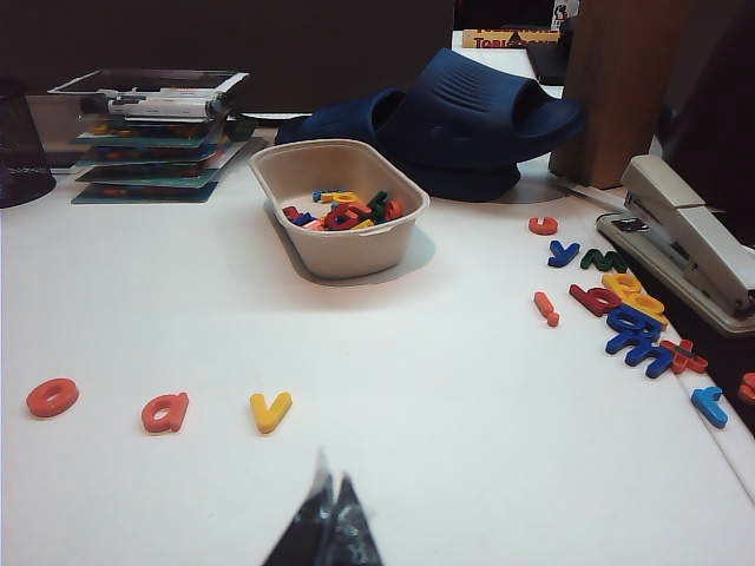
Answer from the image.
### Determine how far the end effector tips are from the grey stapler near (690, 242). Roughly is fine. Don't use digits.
three hundred fifty-seven millimetres

